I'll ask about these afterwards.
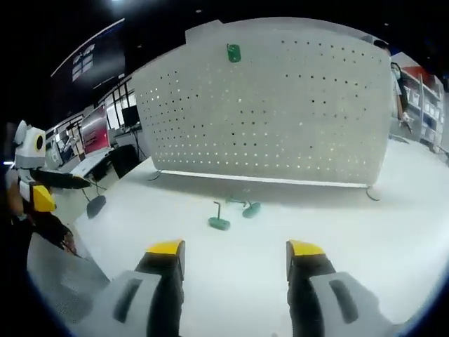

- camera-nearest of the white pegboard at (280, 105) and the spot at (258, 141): The white pegboard at (280, 105)
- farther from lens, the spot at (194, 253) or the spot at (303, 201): The spot at (303, 201)
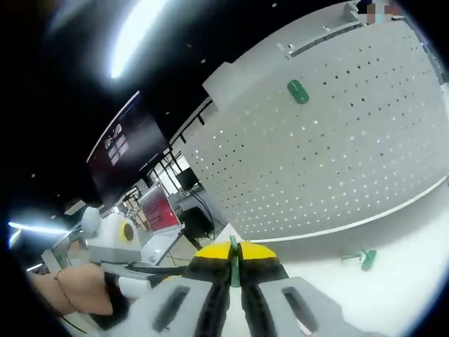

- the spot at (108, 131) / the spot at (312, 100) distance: 85.7 cm
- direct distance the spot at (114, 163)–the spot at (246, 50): 297.7 cm
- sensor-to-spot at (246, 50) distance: 217.9 cm
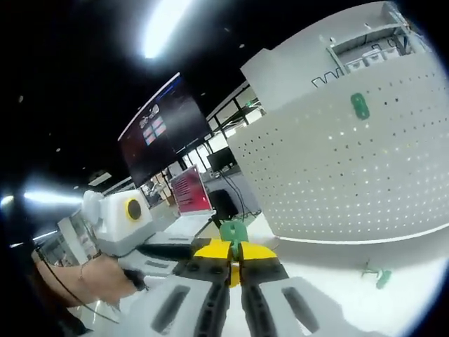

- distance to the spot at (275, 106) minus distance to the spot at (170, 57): 95.6 cm
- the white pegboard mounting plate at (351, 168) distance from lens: 21.5 cm
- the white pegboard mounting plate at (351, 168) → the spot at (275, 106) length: 271.8 cm
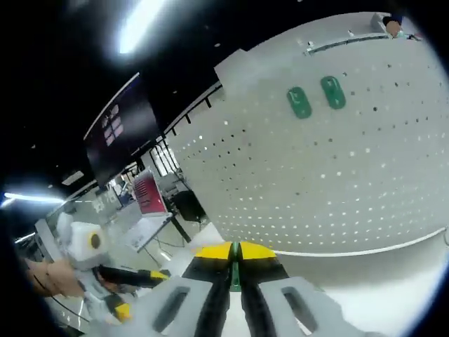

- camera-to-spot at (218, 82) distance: 327.8 cm
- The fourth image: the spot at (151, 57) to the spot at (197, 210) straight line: 276.9 cm
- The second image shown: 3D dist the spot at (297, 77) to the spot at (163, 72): 256.9 cm
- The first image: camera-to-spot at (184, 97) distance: 32.2 cm
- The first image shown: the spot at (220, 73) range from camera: 26.8 cm
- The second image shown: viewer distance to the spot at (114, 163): 57.9 cm
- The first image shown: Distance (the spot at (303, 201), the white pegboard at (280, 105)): 21.0 cm
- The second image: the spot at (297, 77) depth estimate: 19.5 cm
